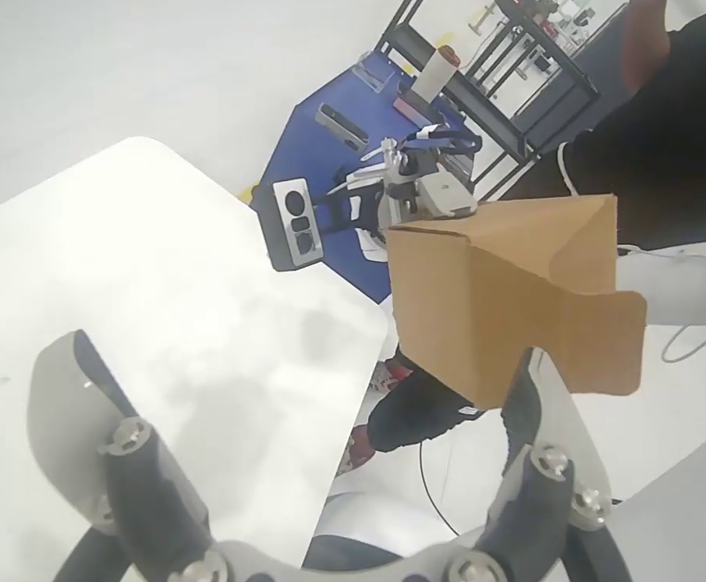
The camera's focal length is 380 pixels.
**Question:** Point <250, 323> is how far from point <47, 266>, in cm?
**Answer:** 28.2 cm

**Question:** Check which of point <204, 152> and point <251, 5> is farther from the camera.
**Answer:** Point <251, 5>

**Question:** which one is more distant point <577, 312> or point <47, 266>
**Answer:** Point <47, 266>

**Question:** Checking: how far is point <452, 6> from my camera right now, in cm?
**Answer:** 585.8 cm

